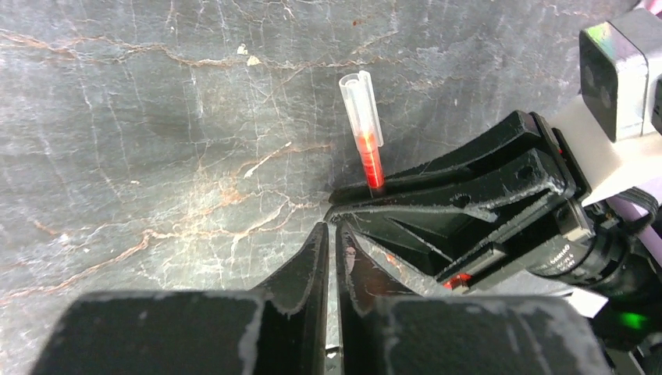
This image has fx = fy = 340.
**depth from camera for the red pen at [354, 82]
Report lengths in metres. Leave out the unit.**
0.153

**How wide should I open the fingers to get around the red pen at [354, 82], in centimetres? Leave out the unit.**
1.4

